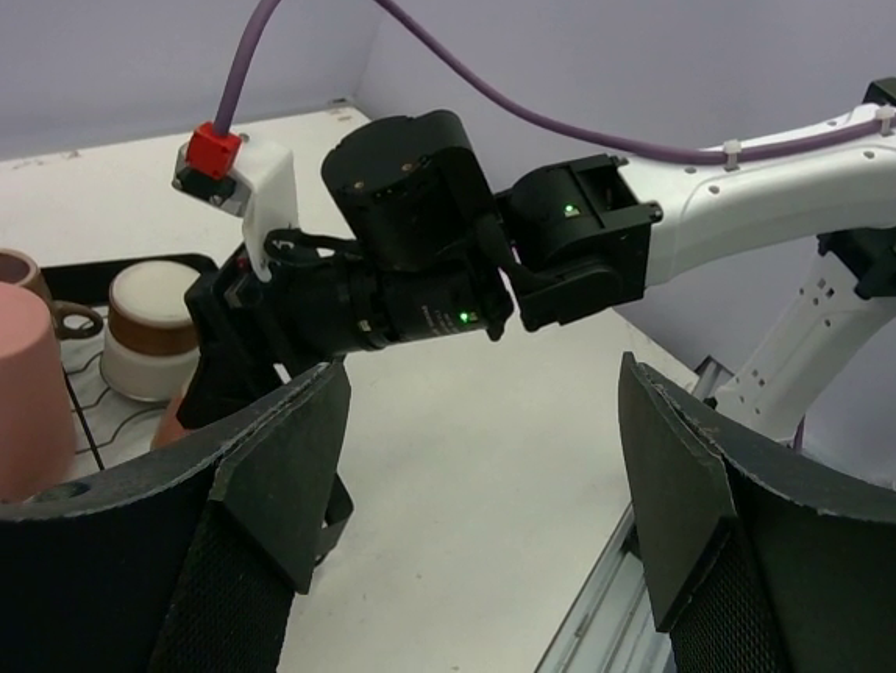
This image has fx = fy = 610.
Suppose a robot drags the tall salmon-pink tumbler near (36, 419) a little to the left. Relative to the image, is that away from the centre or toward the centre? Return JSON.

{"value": "away from the centre"}

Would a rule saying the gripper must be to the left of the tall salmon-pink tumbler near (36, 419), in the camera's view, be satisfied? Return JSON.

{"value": "no"}

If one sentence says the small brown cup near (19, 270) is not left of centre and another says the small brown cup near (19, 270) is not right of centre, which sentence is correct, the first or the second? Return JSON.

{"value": "the second"}

